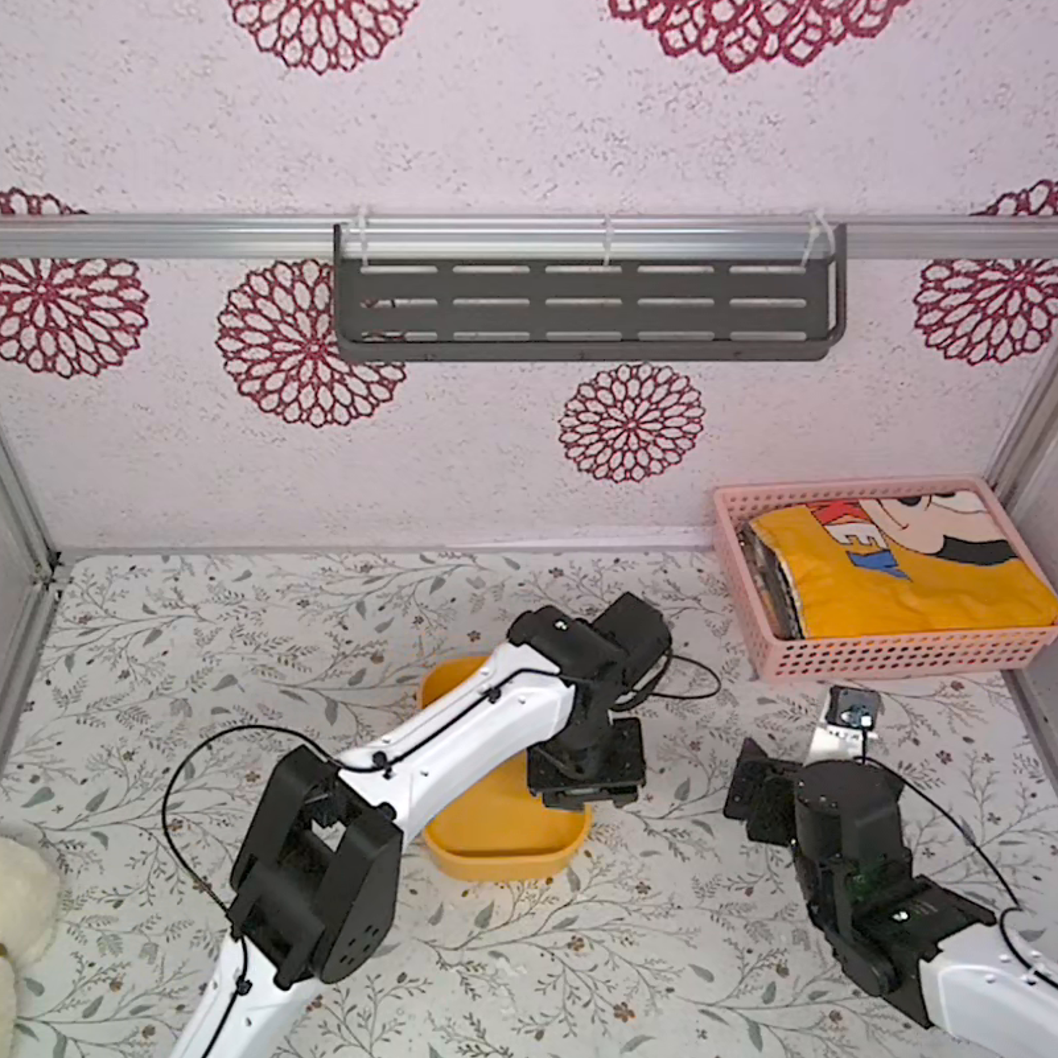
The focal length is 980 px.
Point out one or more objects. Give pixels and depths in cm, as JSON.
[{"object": "pink plastic basket", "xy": [775, 657], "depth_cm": 107.0}, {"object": "yellow cartoon folded shirt", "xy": [890, 565], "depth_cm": 112.1}]
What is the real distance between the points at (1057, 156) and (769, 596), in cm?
51.0
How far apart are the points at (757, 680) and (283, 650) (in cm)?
54.5
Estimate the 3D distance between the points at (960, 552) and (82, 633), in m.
1.039
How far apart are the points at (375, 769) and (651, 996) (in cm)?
43.3
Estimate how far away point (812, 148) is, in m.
0.911
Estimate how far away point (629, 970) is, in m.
0.903
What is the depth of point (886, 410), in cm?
114.7
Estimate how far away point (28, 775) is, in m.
1.040
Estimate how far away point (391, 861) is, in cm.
58.0
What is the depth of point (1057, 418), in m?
1.095
